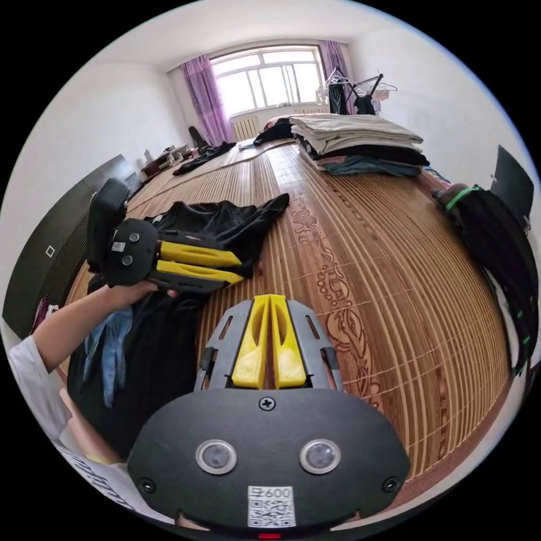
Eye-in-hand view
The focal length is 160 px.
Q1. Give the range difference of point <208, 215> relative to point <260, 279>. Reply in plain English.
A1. Compared with point <260, 279>, point <208, 215> is farther from the lens by 6.1 inches.

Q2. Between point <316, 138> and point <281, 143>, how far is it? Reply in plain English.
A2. The vector from point <281, 143> to point <316, 138> has a length of 16.2 inches.

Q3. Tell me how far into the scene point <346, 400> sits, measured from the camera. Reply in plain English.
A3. The image puts point <346, 400> at a depth of 1.5 inches.

